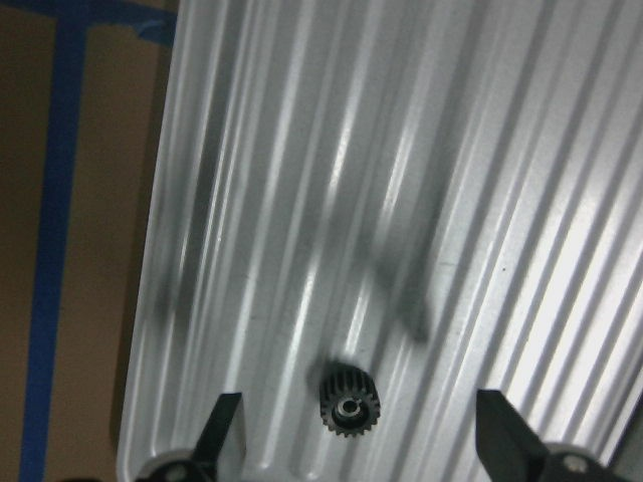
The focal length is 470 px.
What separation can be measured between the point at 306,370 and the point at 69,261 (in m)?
0.09

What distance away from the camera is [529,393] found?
0.18 metres

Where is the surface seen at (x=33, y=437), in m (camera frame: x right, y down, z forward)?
(-0.114, 0.078, 0.183)

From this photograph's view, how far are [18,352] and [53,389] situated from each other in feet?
0.06

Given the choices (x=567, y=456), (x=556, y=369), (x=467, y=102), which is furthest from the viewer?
(x=556, y=369)

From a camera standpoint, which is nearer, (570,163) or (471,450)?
(570,163)

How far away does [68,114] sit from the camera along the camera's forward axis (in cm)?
15.2

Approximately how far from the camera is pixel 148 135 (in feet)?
0.50

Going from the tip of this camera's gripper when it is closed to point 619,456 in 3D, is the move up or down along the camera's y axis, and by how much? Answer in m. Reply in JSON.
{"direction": "down", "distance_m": 0.028}

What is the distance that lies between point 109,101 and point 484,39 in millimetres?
121

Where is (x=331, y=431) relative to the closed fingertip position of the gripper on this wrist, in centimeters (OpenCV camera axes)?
(-0.9, 1.6, 2.0)

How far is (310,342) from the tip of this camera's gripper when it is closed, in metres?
0.03

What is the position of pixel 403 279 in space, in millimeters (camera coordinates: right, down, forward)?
(28, 14, 165)

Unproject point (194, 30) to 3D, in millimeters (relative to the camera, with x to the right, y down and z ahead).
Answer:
(-39, -64, 141)

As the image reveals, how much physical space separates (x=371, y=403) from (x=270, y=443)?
4.7 cm

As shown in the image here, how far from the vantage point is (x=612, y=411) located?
17.9 cm

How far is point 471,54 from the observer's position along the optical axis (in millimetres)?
146

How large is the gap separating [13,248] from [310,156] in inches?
4.31

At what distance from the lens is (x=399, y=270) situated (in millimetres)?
164

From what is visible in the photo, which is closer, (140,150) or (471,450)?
(140,150)

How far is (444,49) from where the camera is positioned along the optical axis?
0.478 feet

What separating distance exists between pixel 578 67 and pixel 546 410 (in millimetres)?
124

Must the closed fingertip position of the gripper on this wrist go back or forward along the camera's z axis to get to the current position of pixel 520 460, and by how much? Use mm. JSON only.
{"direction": "back", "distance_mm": 45}

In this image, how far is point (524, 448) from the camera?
11.4 cm

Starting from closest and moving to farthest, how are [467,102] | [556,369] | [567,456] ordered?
[567,456], [467,102], [556,369]

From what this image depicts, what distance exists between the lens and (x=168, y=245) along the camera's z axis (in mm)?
160

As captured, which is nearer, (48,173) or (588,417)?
(48,173)
